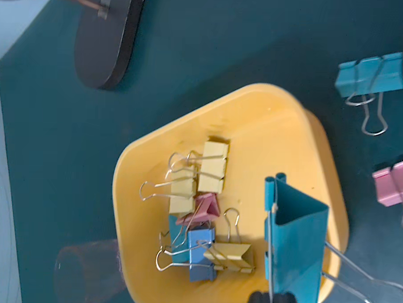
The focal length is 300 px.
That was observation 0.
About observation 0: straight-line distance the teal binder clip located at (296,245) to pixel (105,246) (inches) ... 13.5
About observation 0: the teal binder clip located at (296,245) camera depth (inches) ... 4.1
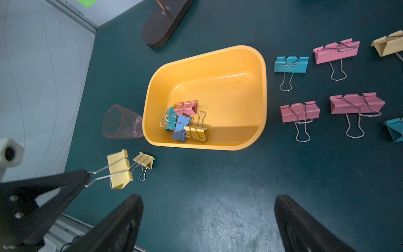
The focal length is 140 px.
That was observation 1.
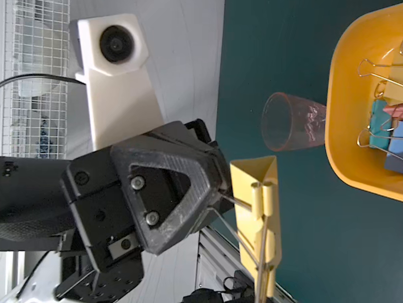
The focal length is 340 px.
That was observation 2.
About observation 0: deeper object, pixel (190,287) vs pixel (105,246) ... pixel (105,246)
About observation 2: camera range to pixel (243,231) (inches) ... 5.5
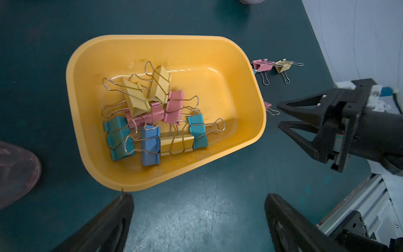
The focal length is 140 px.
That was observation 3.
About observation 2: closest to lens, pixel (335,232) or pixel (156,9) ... pixel (335,232)
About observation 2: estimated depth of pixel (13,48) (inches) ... 25.2
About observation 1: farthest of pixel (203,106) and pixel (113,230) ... pixel (203,106)
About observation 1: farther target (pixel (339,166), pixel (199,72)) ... pixel (199,72)
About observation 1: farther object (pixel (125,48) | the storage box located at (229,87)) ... pixel (125,48)
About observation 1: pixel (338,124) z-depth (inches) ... 8.4
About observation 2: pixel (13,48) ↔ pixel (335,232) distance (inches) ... 24.0
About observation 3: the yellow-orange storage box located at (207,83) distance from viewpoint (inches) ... 10.6
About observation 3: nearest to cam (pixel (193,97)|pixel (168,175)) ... pixel (168,175)
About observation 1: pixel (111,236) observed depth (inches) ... 2.6
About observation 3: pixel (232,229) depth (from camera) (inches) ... 9.3
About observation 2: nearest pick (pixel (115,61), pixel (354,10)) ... pixel (115,61)
